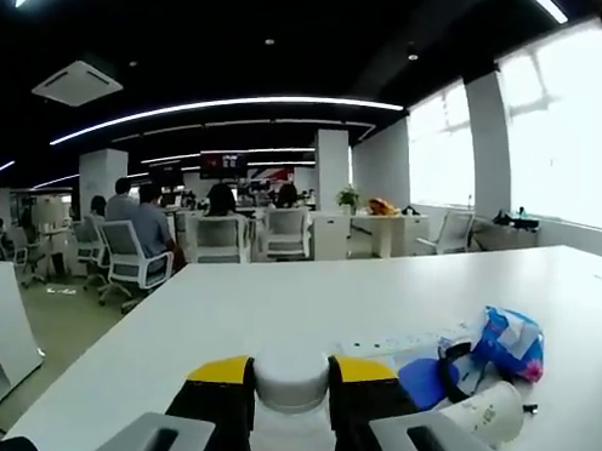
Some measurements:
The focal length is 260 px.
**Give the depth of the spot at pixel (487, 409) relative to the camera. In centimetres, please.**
Depth: 14.5 centimetres.

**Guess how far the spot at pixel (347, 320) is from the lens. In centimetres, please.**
I'd estimate 49.8 centimetres.

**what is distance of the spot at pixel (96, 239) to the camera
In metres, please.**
It's 2.318 metres away.

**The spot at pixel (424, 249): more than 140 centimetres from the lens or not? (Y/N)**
Y

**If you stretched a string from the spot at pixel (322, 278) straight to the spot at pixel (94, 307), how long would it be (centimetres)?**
The distance is about 296.0 centimetres.

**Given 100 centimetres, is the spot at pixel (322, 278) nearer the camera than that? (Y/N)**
Y

